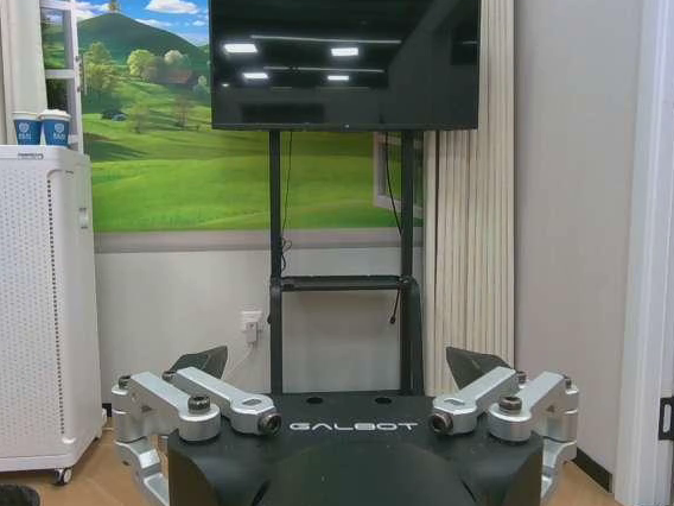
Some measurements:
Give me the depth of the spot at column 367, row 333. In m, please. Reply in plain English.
From the lens, the spot at column 367, row 333 is about 2.04 metres away.
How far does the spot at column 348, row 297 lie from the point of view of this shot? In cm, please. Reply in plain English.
The z-distance from the camera to the spot at column 348, row 297 is 201 centimetres.
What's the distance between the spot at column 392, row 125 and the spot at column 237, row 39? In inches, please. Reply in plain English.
The distance from the spot at column 392, row 125 to the spot at column 237, row 39 is 25 inches.
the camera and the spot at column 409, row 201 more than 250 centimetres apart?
no
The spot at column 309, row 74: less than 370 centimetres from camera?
yes
